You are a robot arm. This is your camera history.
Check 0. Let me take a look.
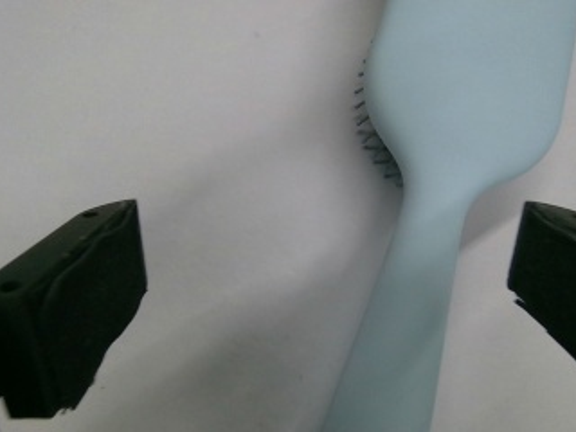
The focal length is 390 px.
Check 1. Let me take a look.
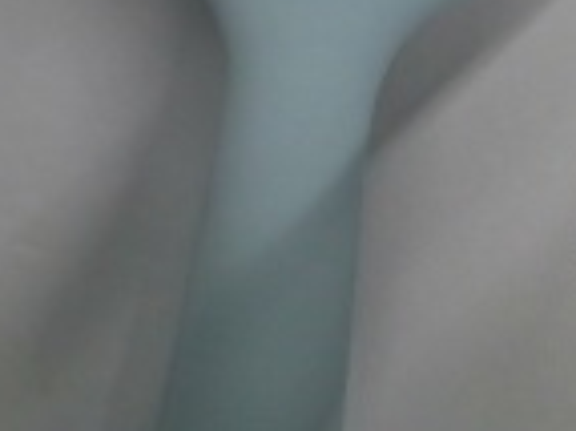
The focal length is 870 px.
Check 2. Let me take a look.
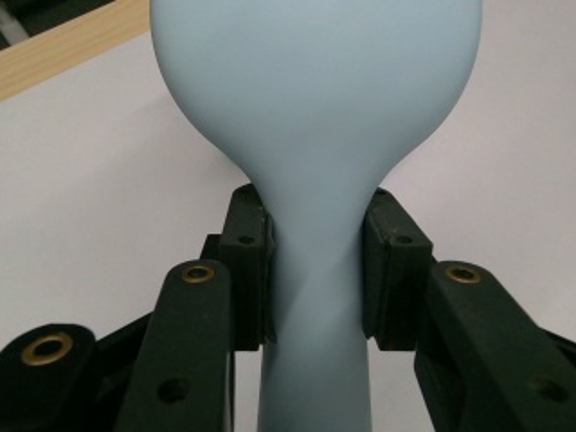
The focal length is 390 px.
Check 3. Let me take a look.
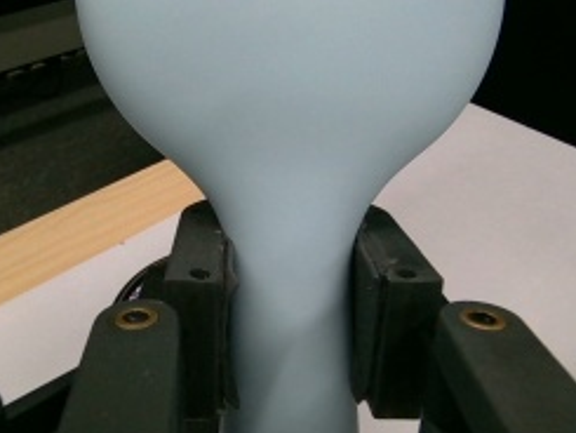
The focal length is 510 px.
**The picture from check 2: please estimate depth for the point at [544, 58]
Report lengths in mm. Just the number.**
332

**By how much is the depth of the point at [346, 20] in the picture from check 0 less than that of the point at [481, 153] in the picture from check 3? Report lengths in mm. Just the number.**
321

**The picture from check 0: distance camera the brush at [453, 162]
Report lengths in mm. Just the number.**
124

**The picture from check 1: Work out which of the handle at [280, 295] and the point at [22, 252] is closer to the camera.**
handle at [280, 295]

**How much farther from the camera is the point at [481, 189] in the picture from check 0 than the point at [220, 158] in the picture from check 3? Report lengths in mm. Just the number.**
45

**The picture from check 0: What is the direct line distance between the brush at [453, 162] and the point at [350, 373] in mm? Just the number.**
72

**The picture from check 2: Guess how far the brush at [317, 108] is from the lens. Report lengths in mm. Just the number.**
74

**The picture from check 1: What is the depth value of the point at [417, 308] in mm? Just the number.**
150

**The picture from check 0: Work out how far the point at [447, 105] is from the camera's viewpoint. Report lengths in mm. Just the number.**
125

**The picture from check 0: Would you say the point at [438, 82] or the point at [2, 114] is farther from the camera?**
point at [2, 114]

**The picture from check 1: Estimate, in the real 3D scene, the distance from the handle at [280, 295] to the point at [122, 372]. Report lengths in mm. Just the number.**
39

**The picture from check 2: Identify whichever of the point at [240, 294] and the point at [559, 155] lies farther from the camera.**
point at [559, 155]

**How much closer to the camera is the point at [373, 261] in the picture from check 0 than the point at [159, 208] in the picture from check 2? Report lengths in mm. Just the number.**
112

